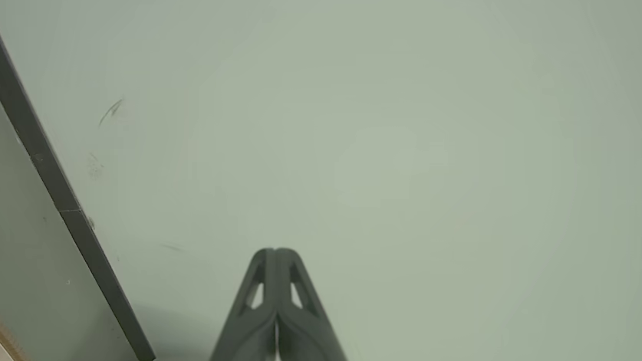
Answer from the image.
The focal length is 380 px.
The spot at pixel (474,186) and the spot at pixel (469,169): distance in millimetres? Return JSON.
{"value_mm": 29}
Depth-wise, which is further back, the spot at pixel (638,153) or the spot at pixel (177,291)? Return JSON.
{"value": "spot at pixel (177,291)"}
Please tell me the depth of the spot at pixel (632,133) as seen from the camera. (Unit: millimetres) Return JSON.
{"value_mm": 520}
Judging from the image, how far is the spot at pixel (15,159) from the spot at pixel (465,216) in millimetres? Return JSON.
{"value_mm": 702}
